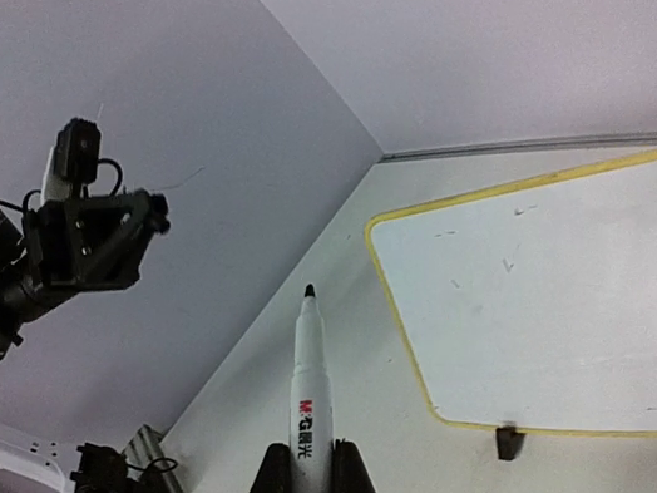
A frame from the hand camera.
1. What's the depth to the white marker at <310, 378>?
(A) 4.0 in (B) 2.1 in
(A)
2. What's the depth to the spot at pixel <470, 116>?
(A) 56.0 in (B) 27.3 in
(B)
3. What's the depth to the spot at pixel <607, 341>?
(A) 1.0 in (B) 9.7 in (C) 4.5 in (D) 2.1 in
(B)
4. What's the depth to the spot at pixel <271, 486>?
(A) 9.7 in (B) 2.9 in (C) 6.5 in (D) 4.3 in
(B)
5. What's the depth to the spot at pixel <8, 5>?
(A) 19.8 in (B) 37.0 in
(A)
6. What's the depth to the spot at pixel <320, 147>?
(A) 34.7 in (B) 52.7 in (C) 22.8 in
(A)
